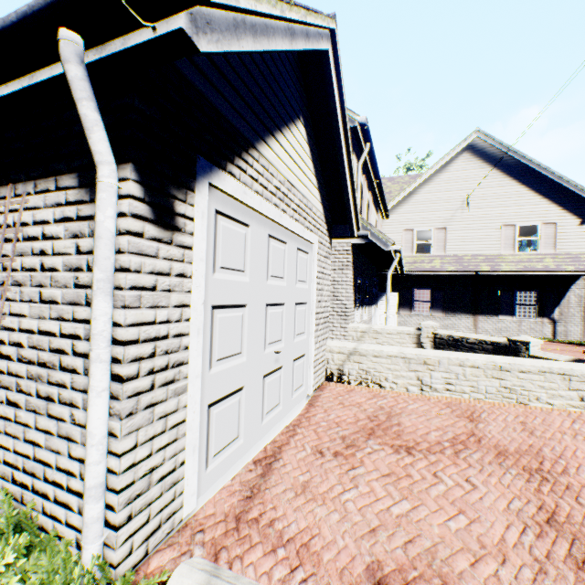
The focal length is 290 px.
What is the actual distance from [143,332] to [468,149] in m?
20.0

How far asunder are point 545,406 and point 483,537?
3411 millimetres

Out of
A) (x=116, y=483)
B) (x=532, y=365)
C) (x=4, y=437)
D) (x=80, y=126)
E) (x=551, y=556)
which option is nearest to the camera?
(x=116, y=483)

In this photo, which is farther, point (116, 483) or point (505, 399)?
point (505, 399)

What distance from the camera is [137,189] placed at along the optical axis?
1906mm

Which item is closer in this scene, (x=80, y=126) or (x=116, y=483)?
(x=116, y=483)

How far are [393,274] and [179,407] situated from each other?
1608 cm

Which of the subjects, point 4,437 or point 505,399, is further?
point 505,399

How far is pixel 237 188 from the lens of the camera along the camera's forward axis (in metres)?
2.99

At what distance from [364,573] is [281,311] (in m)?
2.88

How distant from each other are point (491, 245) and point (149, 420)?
1867 cm

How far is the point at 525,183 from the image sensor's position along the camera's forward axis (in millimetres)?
15516

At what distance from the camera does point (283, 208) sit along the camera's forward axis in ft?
13.5

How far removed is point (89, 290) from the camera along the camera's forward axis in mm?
1979

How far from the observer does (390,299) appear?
16359 millimetres

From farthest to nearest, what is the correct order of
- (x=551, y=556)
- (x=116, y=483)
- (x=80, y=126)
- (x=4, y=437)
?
(x=551, y=556), (x=4, y=437), (x=80, y=126), (x=116, y=483)

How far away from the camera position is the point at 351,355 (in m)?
6.26

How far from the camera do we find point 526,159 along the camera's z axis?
15.2 m

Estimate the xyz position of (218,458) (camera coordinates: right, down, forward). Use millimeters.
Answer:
(-742, 1652, 2912)

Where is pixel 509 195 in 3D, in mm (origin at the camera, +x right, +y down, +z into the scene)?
(11695, -5244, 15758)

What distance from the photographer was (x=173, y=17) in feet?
5.09

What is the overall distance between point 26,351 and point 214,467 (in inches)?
74.4

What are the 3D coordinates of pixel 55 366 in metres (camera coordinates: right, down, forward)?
(-1.70, 0.53, 2.09)
